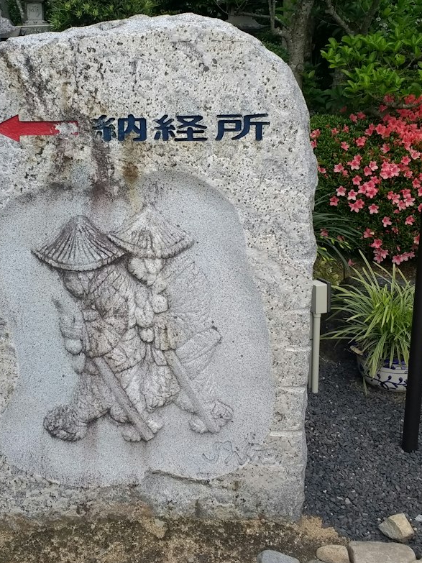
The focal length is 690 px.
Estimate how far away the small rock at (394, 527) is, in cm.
280.9
